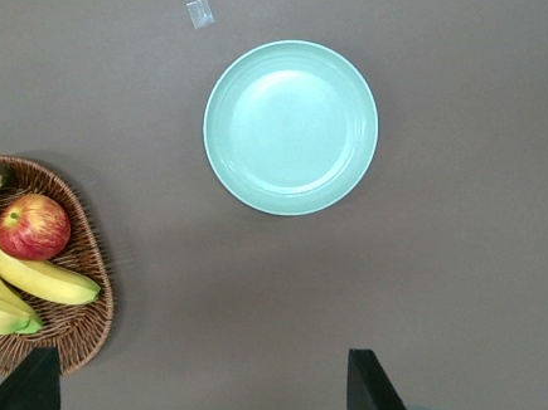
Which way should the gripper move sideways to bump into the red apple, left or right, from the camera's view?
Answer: left
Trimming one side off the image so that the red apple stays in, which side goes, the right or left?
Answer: right
